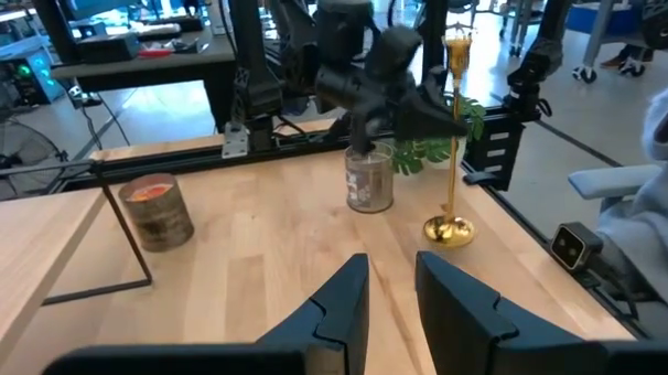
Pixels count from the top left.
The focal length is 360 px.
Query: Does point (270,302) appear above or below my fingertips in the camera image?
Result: below
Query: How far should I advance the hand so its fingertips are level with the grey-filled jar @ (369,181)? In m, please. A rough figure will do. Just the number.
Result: 0.42
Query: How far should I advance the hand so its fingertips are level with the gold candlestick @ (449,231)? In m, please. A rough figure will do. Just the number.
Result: 0.36
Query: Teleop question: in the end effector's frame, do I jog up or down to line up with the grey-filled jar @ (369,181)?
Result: down
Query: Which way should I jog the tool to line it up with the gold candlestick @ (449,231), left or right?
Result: right
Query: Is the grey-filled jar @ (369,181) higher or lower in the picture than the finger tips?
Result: higher
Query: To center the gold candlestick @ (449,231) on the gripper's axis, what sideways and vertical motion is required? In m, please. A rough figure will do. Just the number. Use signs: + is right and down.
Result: (0.12, 0.15)
